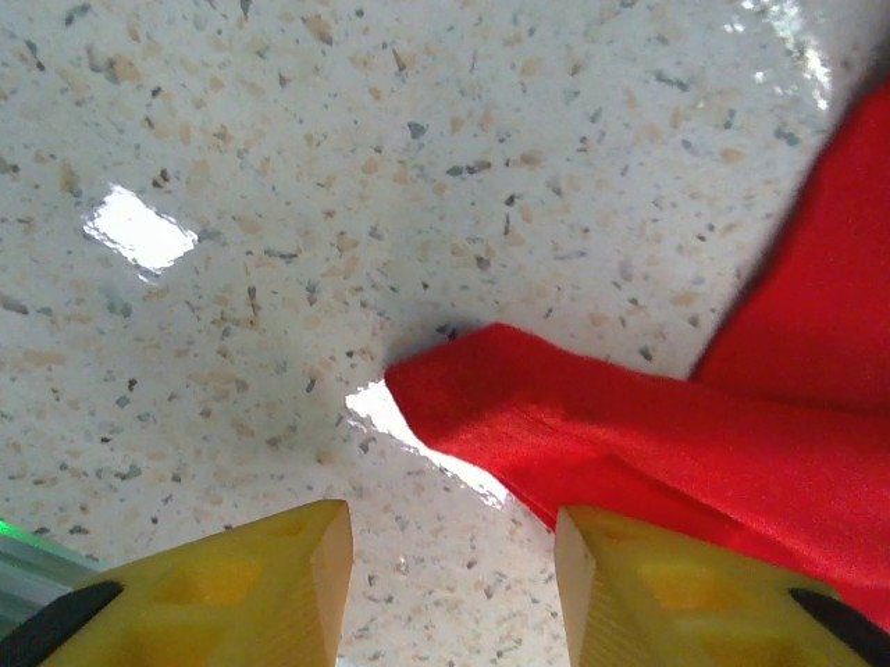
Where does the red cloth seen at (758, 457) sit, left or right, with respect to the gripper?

right

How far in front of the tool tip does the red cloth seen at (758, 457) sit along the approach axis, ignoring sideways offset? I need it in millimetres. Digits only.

12

